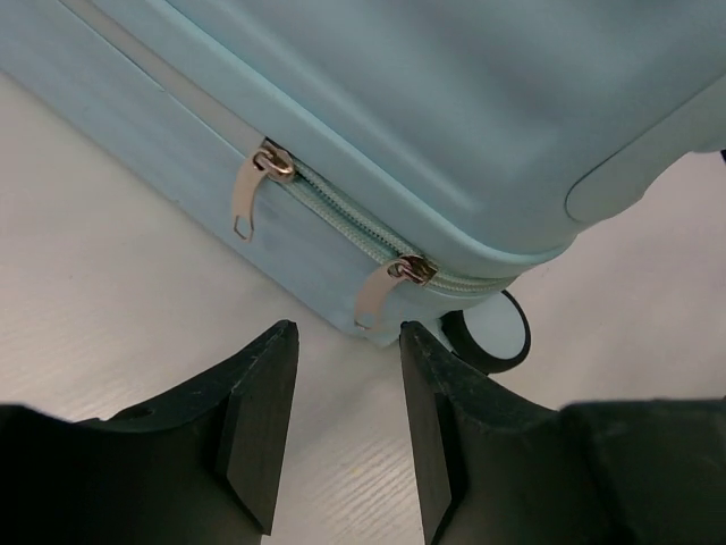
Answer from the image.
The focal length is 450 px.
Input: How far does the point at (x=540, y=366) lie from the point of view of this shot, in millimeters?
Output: Roughly 313 mm.
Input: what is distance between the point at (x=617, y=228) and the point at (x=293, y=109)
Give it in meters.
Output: Roughly 0.359 m.
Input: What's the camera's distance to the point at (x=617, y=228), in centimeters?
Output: About 40.3 cm from the camera.
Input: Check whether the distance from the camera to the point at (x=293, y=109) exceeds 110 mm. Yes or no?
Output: Yes.
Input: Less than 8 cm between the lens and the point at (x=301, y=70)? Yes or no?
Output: No.
